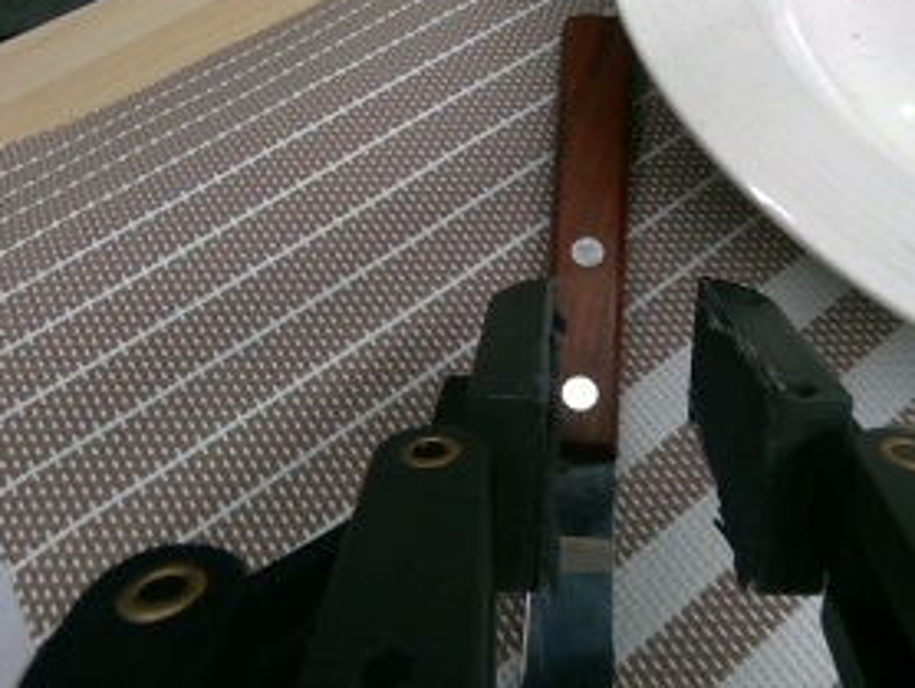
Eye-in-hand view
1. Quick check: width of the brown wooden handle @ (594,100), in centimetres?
1.1 cm
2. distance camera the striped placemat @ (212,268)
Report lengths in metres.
0.139 m
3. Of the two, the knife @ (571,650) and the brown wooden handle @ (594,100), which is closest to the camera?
The knife
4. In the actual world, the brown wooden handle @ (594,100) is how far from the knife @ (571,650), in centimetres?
9.4 cm
